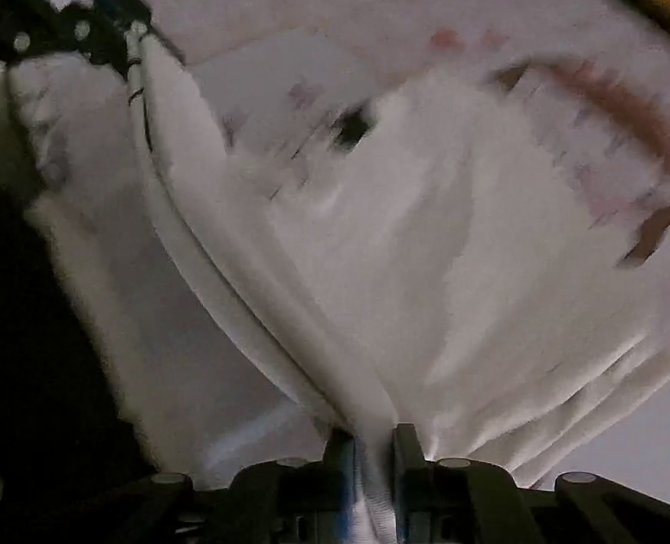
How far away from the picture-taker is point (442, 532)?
3.75 inches

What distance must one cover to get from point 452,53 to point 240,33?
0.206 meters

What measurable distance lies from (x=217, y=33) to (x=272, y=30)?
0.054 m

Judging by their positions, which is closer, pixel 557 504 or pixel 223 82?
pixel 557 504

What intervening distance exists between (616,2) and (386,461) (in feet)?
2.332

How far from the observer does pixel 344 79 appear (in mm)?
478

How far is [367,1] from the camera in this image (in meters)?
0.563

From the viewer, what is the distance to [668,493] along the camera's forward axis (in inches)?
11.00

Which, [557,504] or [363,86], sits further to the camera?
[363,86]

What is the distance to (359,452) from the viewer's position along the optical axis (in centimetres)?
12.7

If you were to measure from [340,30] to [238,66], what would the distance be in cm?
11.1

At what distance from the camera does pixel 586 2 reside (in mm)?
605

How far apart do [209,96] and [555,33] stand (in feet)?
1.216

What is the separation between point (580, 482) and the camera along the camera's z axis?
0.272 feet

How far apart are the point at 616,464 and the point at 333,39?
0.435 metres

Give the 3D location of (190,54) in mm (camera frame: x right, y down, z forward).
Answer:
(-136, -204, 498)

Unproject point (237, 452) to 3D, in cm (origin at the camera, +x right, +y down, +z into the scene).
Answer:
(-5.2, 9.4, 28.7)

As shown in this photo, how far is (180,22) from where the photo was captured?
0.533 metres

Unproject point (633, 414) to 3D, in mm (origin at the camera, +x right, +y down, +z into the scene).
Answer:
(182, 86, 309)

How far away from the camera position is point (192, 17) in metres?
0.538
